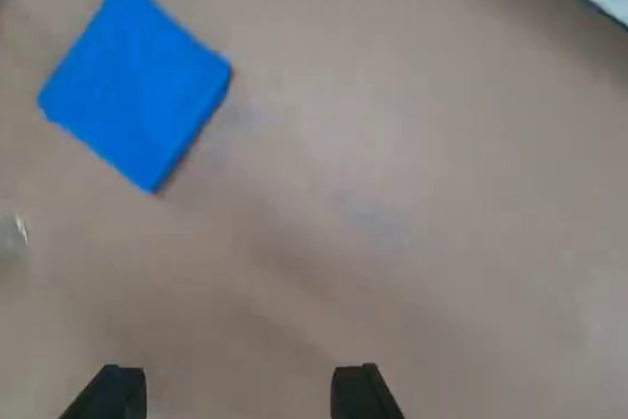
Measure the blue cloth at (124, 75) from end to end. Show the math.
Actual size ≈ 18.0 cm
Opposite edges: (77, 40), (198, 130)
Size in the image = √((198 − 77)² + (130 − 40)²) = 151 px
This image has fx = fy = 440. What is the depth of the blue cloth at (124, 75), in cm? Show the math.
Depth = focal length × actual size / size in the image = 440 × 18.0 / 151 = 52.5 cm
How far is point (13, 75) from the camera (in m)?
0.559
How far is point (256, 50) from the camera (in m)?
0.517
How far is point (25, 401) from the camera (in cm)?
62.9
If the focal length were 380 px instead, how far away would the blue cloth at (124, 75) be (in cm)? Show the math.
Depth = focal length × actual size / size in the image = 380 × 18.0 / 151 = 45.3 cm
